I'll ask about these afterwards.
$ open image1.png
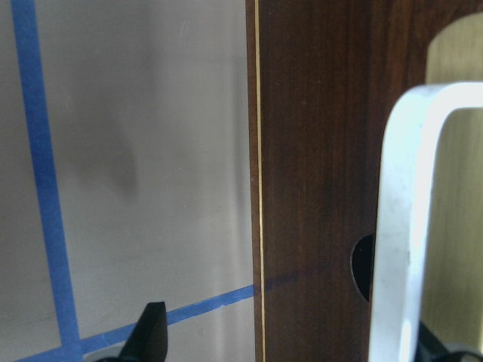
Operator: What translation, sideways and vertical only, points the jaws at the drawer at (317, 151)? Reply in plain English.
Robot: To point right at the drawer at (317, 151), I need to shift 0.028 meters to the right and 0.071 meters up.
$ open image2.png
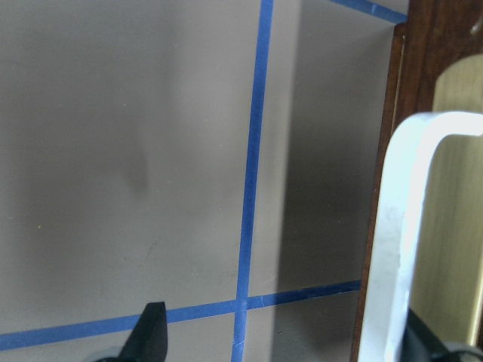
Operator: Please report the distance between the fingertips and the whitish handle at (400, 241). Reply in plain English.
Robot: The whitish handle at (400, 241) lies roughly 0.069 meters from the fingertips.
